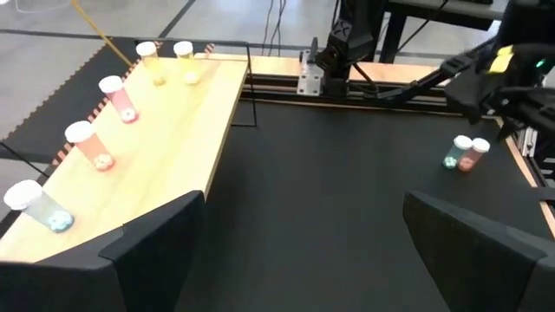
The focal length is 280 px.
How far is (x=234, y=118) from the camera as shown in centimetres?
61.3

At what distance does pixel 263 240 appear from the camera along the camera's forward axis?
0.437 metres

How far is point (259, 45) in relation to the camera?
97.04 inches

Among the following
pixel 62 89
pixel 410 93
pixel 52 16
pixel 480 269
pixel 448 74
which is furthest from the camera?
pixel 52 16

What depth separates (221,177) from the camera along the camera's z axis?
517 millimetres

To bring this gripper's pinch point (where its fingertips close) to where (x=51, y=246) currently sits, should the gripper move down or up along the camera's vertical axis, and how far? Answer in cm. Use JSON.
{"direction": "down", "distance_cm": 7.0}

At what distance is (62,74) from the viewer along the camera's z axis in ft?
7.434

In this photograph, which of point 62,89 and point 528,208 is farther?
point 62,89

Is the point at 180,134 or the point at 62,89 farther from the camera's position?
the point at 62,89

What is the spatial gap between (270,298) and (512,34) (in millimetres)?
436

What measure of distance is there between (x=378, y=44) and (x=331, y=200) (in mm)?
794

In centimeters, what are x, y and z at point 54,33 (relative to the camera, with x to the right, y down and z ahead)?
(-221.1, -123.0, 272.3)

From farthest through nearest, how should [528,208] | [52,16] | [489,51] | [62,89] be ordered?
[52,16] > [62,89] > [528,208] > [489,51]

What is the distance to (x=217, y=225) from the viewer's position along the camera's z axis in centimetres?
45.5

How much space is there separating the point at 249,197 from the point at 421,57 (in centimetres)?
231.9

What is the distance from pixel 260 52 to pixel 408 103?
201.3cm

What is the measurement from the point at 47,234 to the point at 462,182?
60.2cm

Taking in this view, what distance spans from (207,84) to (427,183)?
412 millimetres

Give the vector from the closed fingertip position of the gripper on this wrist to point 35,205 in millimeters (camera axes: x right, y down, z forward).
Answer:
(-236, 25, 147)

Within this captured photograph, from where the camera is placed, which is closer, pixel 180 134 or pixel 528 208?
pixel 180 134

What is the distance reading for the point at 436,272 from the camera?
0.090 metres

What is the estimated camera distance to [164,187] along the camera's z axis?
1.063 ft

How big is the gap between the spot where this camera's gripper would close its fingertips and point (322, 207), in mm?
371

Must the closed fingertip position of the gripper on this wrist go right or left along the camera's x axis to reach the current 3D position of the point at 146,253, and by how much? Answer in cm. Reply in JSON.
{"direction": "left", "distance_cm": 4.3}

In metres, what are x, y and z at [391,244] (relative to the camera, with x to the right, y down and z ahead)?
(0.170, 0.131, 0.425)

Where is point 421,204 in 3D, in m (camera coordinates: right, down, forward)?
(0.050, 0.016, 0.097)

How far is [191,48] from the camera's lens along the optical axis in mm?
414
